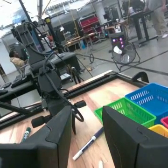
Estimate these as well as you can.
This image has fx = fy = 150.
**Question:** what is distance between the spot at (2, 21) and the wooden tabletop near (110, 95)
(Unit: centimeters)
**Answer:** About 417.9 cm apart.

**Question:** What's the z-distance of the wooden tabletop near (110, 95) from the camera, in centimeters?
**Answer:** I'd estimate 67.6 cm.

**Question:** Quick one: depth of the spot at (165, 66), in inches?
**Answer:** Depth: 111.8 in.

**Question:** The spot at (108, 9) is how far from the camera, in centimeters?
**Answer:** Roughly 444.6 cm.

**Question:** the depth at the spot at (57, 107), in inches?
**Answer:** Around 17.2 in.

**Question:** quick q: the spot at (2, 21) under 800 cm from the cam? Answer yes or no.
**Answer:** Yes.

